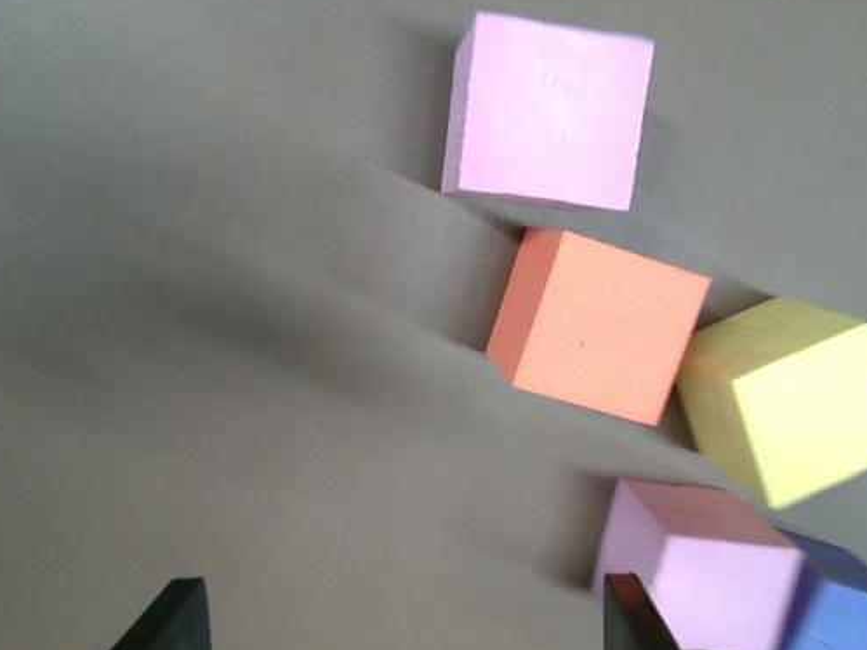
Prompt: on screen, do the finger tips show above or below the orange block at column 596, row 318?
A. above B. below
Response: B.

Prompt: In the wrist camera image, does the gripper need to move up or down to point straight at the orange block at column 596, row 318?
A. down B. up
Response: B.

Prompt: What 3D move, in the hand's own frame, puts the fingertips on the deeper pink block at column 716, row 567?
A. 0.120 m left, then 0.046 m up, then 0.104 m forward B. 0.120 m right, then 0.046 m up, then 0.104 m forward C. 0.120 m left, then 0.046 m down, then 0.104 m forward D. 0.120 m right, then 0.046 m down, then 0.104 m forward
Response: D.

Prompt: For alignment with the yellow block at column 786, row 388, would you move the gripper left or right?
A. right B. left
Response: A.

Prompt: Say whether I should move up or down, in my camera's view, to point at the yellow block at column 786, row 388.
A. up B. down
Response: A.

